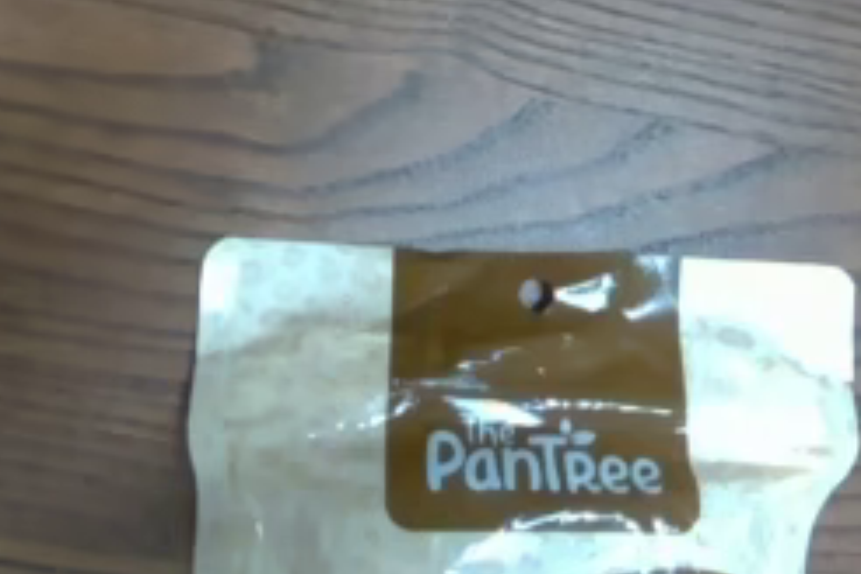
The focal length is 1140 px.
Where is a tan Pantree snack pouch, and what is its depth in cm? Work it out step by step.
Location: (523, 439)
Opposite edges: (197, 547), (806, 547)
Size in the image = 806 - 197 = 609 px
Actual size ≈ 14.1 cm
Depth = focal length * actual size / size in the image = 1140 * 14.1 / 609 = 26.4 cm
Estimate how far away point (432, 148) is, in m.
0.272
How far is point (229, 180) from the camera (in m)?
0.264
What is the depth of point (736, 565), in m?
0.258
